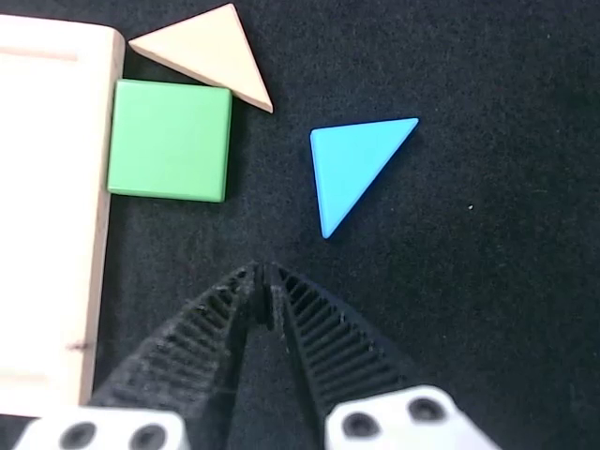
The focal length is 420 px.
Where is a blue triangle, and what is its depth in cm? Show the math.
Position in the image: (356, 169)
Opposite edges: (311, 132), (372, 179)
Apparent size = sqrt((372 - 311)**2 + (179 - 132)**2) = 77 px
Actual size ~ 2.5 cm
Distance = focal length * actual size / apparent size = 420 * 2.5 / 77 = 13.6 cm
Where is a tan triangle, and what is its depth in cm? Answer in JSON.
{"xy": [208, 52], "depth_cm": 13.7}
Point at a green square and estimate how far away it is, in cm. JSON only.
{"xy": [169, 141], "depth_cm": 13.5}
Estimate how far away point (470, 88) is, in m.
0.144
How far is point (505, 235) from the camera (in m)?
0.144
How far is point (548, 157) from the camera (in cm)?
14.4
